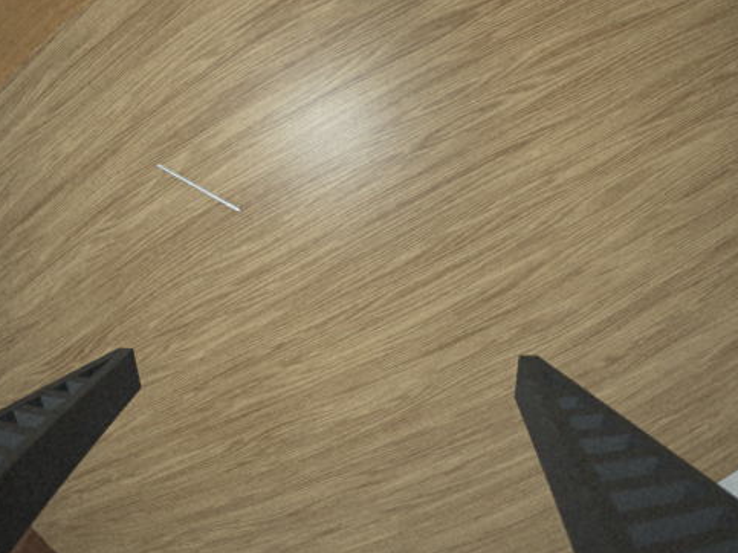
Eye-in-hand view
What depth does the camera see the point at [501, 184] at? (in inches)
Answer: It's roughly 15 in from the lens.
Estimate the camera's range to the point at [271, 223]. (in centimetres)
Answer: The camera is 41 cm from the point at [271, 223].
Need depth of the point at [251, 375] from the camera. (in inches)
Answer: The depth is 18 in.
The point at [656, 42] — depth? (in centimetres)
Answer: Maybe 34 cm.
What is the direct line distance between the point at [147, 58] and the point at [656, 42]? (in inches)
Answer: Best guess: 17 in.
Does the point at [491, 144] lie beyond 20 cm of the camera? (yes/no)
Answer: Yes
